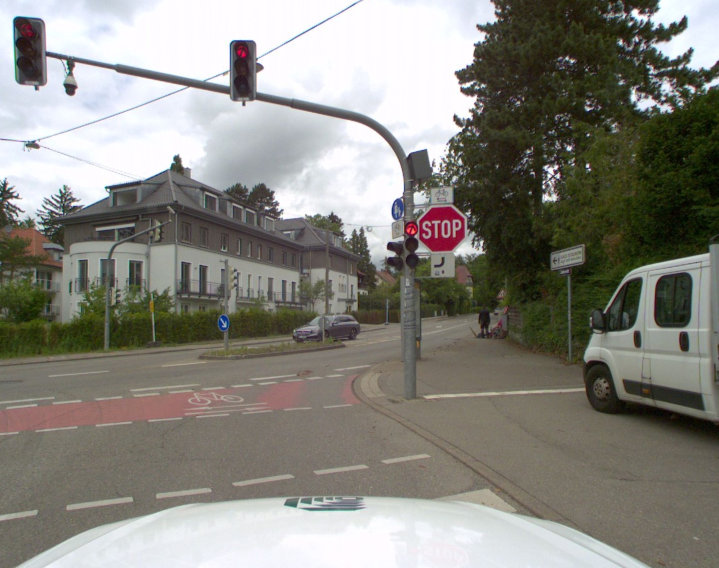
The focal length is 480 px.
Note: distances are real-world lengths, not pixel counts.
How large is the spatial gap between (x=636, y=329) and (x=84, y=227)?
41212mm

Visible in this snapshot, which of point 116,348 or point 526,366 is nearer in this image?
point 526,366

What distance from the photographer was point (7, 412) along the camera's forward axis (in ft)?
24.0

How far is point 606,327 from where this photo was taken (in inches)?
296

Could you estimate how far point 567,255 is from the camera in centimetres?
1406

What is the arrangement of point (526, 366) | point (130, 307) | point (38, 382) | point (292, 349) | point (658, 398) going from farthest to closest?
1. point (130, 307)
2. point (292, 349)
3. point (526, 366)
4. point (38, 382)
5. point (658, 398)

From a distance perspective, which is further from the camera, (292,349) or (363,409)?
(292,349)

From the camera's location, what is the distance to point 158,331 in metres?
27.0

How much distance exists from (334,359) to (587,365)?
9.58 metres

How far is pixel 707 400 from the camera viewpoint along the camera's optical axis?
18.3 feet

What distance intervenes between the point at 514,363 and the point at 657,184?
5.65 meters

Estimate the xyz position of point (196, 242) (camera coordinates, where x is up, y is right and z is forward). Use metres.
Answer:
(3.15, -12.95, 37.38)

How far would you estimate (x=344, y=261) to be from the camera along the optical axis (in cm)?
6582

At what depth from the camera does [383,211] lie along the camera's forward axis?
933 centimetres

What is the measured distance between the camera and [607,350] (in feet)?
24.5

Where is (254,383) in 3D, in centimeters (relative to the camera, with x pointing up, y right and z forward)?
(-224, -243, 1078)

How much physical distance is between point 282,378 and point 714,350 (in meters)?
8.56

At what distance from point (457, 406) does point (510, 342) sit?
15.7 meters

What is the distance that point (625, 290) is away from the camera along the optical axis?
23.8 feet

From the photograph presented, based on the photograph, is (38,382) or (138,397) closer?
(138,397)

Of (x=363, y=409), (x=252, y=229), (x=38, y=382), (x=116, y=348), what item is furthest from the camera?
(x=252, y=229)

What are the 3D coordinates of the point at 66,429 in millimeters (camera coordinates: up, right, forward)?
(-1934, -3971, 6122)

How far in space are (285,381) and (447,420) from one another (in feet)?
17.2
